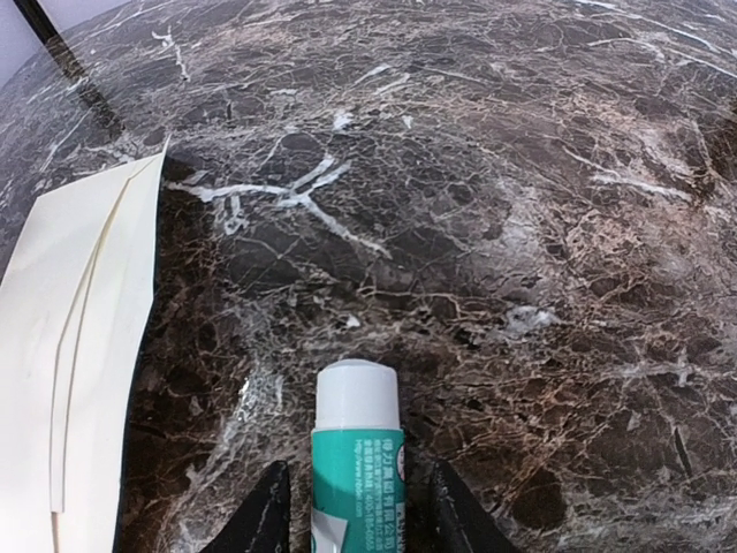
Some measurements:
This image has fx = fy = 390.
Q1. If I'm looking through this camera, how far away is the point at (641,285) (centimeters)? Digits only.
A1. 11.1

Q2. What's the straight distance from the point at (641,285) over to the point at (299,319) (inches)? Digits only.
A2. 4.6

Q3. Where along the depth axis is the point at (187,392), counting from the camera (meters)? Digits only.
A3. 0.122

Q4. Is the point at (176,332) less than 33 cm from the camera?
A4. yes

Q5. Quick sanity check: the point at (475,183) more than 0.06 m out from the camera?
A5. yes

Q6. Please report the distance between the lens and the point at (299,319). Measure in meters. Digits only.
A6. 0.128

